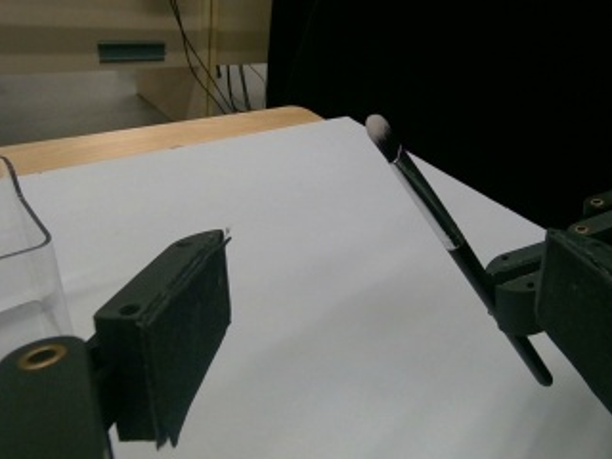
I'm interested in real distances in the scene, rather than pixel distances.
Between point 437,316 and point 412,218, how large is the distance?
5.28 inches

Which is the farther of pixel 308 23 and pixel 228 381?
pixel 308 23

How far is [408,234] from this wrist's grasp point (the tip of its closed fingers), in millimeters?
299

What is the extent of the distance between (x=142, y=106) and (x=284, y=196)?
1759 millimetres

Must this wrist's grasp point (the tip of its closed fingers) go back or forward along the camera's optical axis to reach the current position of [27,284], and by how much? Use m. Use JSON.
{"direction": "forward", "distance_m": 0.084}

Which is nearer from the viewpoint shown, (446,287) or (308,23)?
(446,287)

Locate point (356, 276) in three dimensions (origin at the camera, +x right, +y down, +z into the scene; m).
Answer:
(0.042, 0.038, 0.339)

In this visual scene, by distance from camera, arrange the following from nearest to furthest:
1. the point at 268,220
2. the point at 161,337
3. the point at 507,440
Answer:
the point at 161,337
the point at 507,440
the point at 268,220

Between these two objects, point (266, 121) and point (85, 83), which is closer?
point (266, 121)

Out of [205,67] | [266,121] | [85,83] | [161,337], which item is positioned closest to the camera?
[161,337]

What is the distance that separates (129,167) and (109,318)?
1.251ft

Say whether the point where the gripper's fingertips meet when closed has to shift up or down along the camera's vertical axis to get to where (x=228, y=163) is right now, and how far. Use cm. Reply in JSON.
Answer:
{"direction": "up", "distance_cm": 7.8}

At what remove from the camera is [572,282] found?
0.263 feet

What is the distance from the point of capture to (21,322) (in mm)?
206

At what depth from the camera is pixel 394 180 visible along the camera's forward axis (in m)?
0.487

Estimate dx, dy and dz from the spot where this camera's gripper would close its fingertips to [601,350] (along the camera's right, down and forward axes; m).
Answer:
(0.036, 0.015, -0.039)

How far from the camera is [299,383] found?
0.830 feet

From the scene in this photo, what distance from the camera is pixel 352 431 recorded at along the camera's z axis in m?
0.233

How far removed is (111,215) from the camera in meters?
0.353

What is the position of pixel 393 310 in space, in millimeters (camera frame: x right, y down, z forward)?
(67, 62, 314)

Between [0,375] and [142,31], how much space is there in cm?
155.2

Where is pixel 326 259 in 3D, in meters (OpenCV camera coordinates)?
(0.018, 0.025, 0.351)

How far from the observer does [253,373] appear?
0.834 ft

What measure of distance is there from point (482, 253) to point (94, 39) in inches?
53.68

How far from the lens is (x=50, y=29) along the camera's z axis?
1.227 m

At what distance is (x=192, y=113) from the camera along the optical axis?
176.2 centimetres

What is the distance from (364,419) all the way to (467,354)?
98 millimetres
